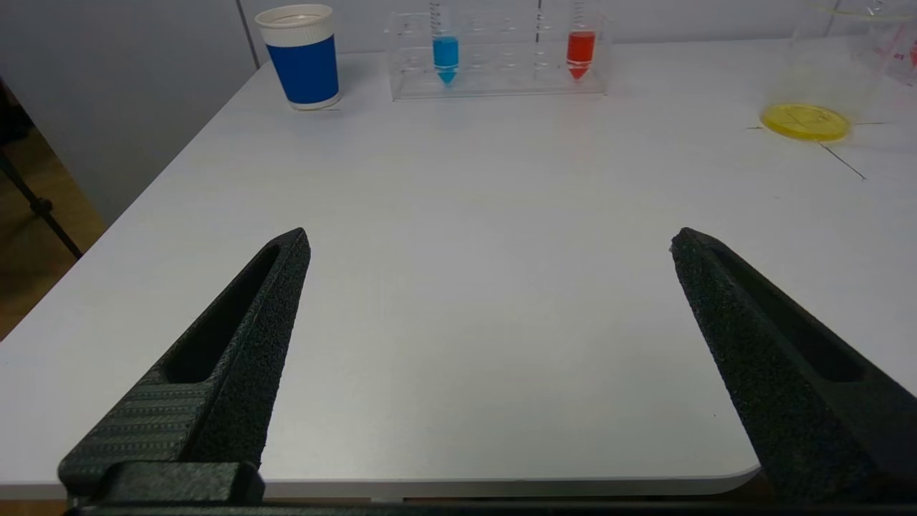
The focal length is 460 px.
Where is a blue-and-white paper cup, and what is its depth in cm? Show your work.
Position in the image: (297, 31)
Edge pixels: (272, 60), (335, 54)
Span in the image = sqrt((335 - 272)^2 + (60 - 54)^2) = 63 px
Physical span: about 6.5 cm
Depth = focal length * physical span / span in the image = 460 * 6.5 / 63 = 47.5 cm
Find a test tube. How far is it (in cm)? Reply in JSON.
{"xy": [444, 41], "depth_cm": 50.2}
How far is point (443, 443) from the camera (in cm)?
22.1
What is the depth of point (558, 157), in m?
0.42
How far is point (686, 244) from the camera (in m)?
0.12
